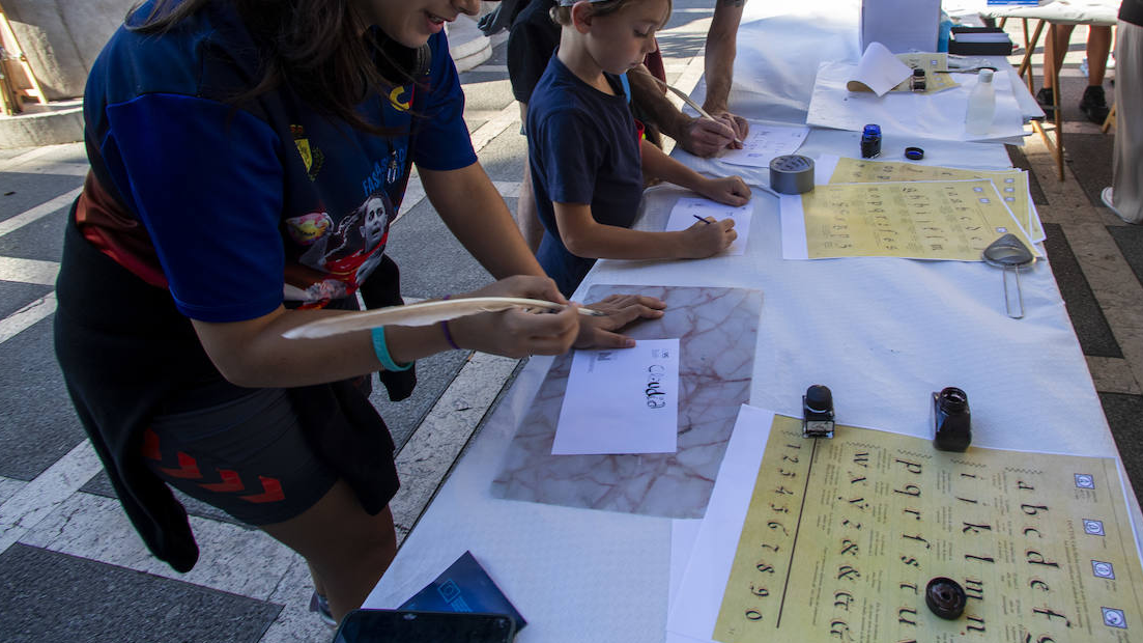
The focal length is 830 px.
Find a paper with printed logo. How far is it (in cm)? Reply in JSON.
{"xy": [622, 401], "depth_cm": 95.3}
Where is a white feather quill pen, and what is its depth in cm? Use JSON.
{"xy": [423, 313], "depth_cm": 81.6}
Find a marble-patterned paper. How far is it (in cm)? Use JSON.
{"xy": [698, 414], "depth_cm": 93.1}
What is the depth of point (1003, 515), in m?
0.789
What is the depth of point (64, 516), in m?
1.607
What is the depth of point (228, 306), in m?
0.735
